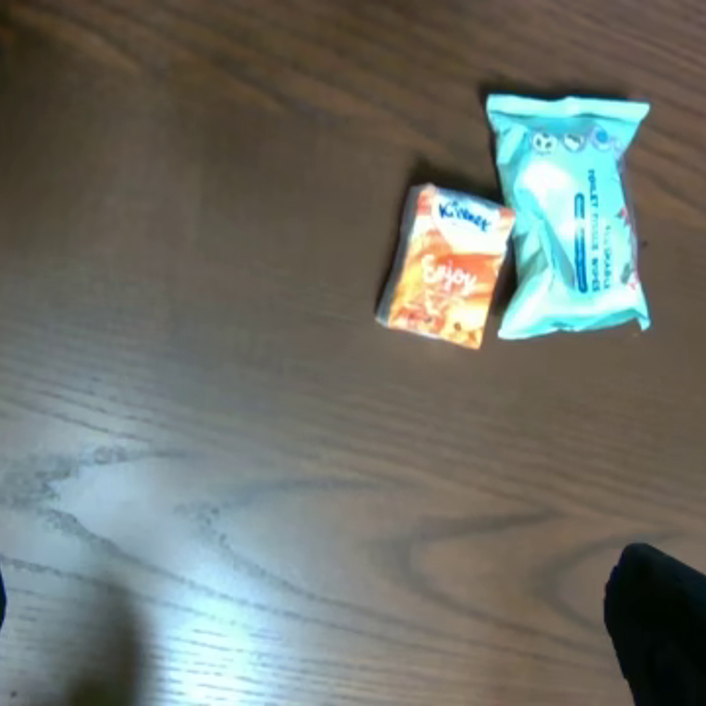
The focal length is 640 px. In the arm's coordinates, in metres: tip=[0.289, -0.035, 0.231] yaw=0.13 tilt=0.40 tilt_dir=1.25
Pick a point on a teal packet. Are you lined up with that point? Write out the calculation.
Teal packet: pixel (563, 138)
Where the gripper would land: (216, 372)
Offset right in the image ≈ 0.167 m
Offset up in the image ≈ 0.118 m
Image right, in the arm's axes = (cos(yaw), sin(yaw)) = (cos(0.13), sin(0.13)) = (0.992, 0.130)
Image up, in the arm's axes = (-sin(yaw), cos(yaw)) = (-0.130, 0.992)
Move = offset right × image right + offset up × image up = 0.167 × (0.992, 0.130) + 0.118 × (-0.130, 0.992) = (0.150, 0.139) m
Goal = tip + move = (0.289, -0.035) + (0.150, 0.139) = (0.439, 0.104) m
Distance to move = √(0.150² + 0.139²) = 0.205 m
Lined up (within 0.02 m)? 0.205 ≥ 0.02, so no
